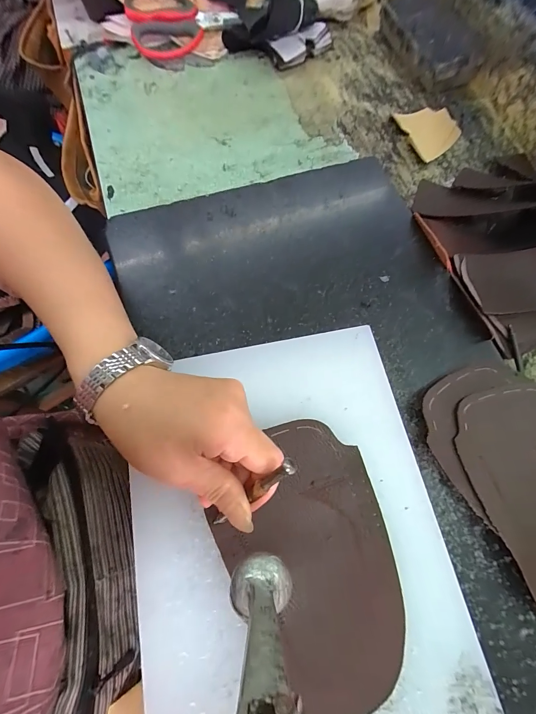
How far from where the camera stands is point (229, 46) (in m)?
0.465

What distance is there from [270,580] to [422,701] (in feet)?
0.420

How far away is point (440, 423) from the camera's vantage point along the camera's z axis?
0.245 m

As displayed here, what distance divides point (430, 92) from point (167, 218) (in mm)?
421

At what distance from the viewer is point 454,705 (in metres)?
0.179

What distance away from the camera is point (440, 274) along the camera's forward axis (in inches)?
12.11

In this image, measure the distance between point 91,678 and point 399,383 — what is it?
0.996 feet

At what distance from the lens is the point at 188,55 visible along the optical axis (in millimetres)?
455

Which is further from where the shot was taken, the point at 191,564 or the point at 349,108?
the point at 349,108

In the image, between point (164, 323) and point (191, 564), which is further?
point (164, 323)

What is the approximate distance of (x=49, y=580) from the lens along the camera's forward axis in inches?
6.60

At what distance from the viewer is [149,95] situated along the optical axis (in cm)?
43.5

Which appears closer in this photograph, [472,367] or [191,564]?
[191,564]

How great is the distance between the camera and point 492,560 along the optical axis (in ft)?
0.747

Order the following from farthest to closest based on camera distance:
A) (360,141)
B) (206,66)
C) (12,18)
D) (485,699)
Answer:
(12,18)
(206,66)
(360,141)
(485,699)

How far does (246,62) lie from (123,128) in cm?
21.0

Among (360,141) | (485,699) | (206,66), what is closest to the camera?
(485,699)

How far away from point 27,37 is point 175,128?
1.707ft

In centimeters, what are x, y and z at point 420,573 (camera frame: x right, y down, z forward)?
(9.7, 13.8, 19.9)

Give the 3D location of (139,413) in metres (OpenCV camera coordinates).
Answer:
(-0.067, 0.029, 0.163)

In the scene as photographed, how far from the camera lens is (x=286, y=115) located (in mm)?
414

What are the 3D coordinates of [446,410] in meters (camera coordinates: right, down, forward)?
(0.142, 0.043, 0.249)

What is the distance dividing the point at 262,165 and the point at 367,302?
0.755 feet
